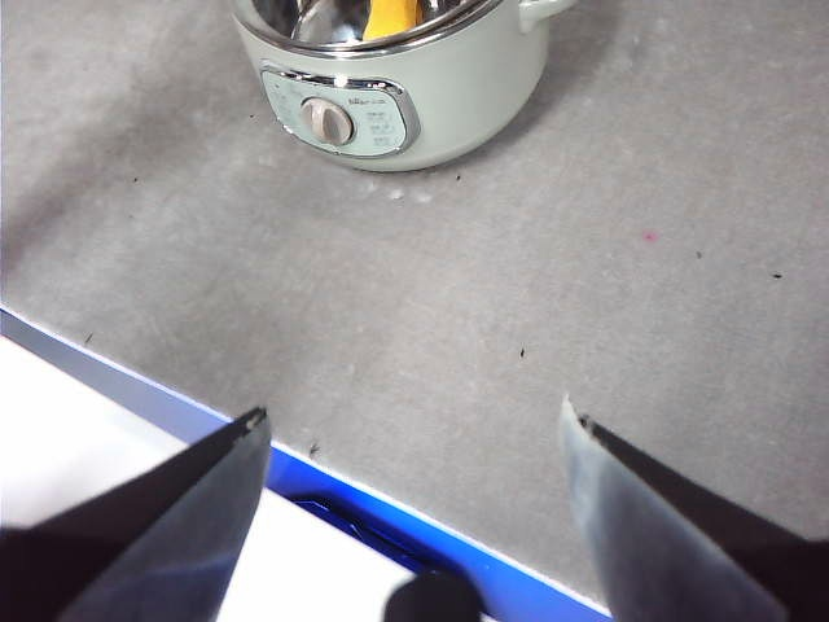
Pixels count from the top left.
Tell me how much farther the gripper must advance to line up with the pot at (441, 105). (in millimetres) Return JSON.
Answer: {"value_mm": 335}
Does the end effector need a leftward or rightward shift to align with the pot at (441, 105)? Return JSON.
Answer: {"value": "right"}
